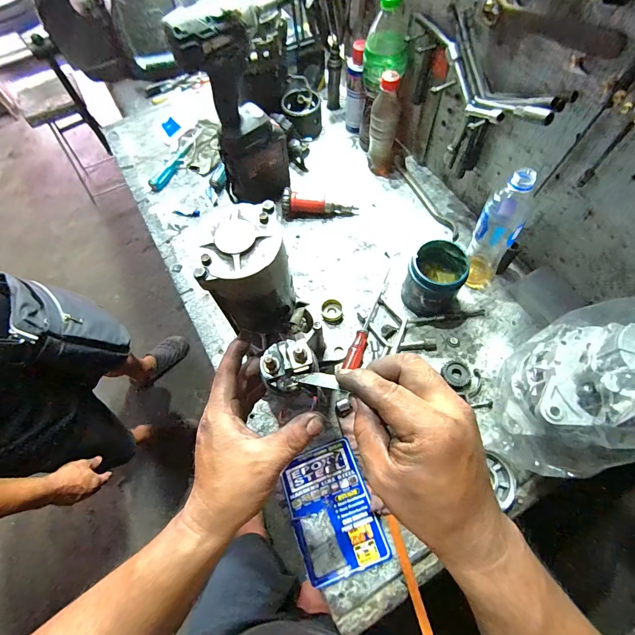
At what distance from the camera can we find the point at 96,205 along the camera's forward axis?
1.926 meters

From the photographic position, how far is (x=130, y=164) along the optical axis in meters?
0.820

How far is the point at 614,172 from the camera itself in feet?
1.445

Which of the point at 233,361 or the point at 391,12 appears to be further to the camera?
the point at 391,12

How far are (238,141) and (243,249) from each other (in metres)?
0.411

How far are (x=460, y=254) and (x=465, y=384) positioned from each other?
20.5cm

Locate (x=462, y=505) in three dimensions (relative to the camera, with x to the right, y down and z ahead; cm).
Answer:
(9.1, 11.8, 22.0)

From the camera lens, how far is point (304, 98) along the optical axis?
2.606 ft

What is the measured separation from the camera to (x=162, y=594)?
0.901 feet

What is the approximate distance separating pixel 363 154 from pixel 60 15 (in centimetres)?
81.0

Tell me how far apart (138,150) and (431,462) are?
0.936 meters

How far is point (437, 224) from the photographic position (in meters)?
0.702

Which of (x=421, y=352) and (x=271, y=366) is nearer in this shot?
(x=271, y=366)

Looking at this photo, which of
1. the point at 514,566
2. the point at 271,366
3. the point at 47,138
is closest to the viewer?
the point at 514,566

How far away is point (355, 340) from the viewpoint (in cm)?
59.0

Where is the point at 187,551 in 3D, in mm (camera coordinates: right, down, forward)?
(-104, 187, 280)

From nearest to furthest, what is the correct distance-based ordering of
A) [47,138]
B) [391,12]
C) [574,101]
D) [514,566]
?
[514,566]
[574,101]
[391,12]
[47,138]

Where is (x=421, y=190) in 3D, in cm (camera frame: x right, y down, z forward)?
(22.0, -26.7, 73.9)

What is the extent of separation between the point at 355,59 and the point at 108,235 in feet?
5.478

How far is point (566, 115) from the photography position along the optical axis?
0.460m

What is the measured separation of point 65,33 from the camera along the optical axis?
0.876m
